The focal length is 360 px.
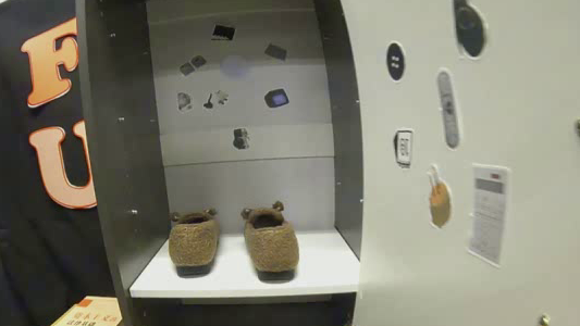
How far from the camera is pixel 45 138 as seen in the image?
80.3cm

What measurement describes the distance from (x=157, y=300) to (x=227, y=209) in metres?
0.253

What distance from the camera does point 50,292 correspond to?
0.826 metres

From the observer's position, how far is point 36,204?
0.815 meters

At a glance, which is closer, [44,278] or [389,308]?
[389,308]

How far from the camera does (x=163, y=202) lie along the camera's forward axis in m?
0.648

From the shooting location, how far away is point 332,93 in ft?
2.206

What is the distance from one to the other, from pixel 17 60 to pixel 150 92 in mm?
572

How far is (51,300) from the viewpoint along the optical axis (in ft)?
2.714

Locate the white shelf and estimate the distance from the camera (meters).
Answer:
(238, 279), 0.451 meters

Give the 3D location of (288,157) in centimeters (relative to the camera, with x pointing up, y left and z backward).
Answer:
(1.4, 0.1, -70.3)

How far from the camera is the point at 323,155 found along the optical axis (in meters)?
0.707

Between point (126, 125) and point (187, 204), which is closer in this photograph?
point (126, 125)

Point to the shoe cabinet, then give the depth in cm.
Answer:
[114,163], 44.1 cm

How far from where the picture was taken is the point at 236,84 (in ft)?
2.267

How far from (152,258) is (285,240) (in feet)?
0.778

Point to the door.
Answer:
(490, 142)

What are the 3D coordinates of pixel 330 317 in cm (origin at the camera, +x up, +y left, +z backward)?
(-32.8, -9.0, -61.8)

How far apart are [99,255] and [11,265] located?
13.86 inches

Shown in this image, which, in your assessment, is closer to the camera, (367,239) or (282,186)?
(367,239)
